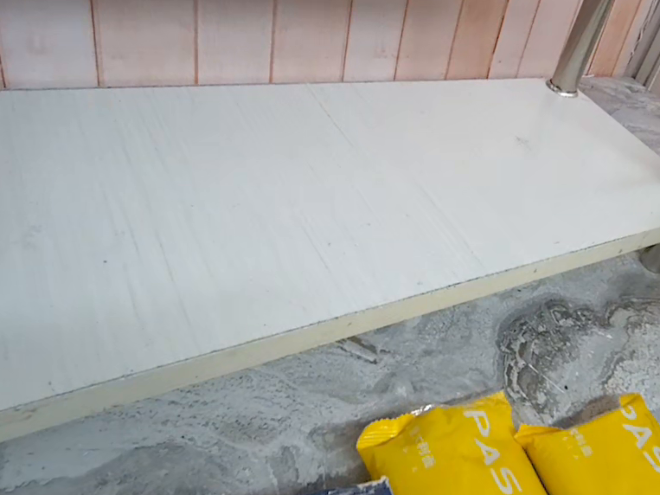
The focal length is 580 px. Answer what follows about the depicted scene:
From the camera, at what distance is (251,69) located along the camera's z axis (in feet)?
1.922

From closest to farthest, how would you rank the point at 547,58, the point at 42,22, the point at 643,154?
the point at 643,154 → the point at 42,22 → the point at 547,58

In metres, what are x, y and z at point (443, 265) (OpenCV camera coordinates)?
(0.062, 0.009, 0.307)

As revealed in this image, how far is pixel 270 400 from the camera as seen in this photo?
313 mm

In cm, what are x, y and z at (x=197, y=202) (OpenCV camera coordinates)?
(-6.3, -2.1, 31.6)

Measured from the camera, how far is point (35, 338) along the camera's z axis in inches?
9.63

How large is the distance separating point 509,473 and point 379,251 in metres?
0.123

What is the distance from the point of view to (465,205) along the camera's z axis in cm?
34.9

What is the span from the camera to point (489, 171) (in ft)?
1.257

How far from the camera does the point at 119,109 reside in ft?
1.192

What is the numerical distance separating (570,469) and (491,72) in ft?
1.764

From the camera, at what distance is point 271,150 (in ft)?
1.177

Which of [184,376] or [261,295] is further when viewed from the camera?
[261,295]

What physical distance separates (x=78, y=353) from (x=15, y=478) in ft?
0.234

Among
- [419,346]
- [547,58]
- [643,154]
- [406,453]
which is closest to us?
[406,453]

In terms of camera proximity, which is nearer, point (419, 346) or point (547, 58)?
point (419, 346)

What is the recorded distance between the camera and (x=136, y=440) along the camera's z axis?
0.955 ft

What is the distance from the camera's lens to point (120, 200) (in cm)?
30.9

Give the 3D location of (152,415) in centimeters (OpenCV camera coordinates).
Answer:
(-8.0, 7.5, 30.1)

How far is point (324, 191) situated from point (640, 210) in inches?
8.83

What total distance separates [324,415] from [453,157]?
18.0 cm

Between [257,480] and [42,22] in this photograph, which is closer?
[257,480]

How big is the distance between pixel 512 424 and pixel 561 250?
0.101 m
